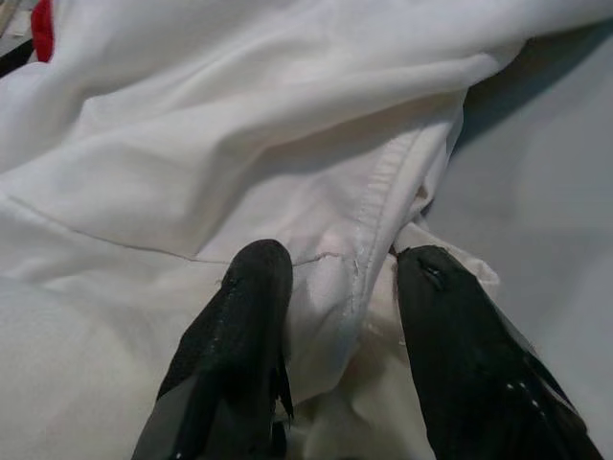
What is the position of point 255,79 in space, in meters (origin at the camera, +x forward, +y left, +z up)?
(0.123, 0.017, 0.050)

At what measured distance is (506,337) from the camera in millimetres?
64

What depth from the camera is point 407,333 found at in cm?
8.8

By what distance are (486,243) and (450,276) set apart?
0.153 ft

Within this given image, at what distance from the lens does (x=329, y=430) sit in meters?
0.103

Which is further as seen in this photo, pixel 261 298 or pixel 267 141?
pixel 267 141

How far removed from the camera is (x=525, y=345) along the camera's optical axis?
66 mm

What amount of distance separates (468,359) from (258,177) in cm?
8.2

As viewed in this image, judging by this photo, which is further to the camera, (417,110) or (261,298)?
(417,110)

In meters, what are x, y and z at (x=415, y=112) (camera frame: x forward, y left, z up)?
(0.113, -0.031, 0.036)

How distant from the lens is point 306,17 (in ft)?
0.393

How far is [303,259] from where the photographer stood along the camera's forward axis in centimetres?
10.9

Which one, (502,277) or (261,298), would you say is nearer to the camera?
(261,298)

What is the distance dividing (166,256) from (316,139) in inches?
2.36

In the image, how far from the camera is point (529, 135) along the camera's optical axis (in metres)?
0.125

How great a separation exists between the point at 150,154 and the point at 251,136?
32mm

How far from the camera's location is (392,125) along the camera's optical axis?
11.4 cm

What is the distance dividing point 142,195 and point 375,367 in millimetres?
87

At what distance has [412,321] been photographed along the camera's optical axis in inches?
3.36

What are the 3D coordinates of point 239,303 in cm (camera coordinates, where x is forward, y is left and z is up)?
(7.1, 1.3, -1.3)

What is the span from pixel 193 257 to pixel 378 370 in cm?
6.6
